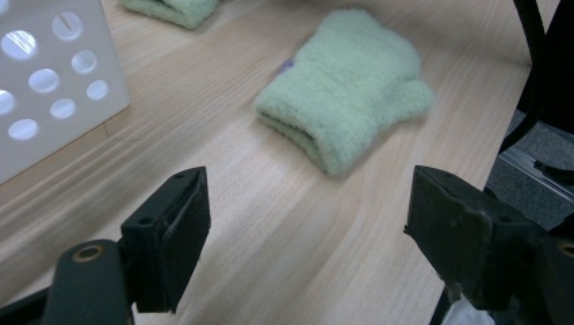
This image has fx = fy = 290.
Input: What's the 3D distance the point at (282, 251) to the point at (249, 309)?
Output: 0.026 meters
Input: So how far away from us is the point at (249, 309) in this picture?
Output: 0.112 meters
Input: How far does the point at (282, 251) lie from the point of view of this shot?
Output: 0.126 meters
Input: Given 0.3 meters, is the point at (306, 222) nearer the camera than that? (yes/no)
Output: yes
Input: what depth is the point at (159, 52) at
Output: 0.172 meters
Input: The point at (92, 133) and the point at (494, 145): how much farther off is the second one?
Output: 0.048 meters
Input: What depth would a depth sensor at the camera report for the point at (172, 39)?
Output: 0.180 meters
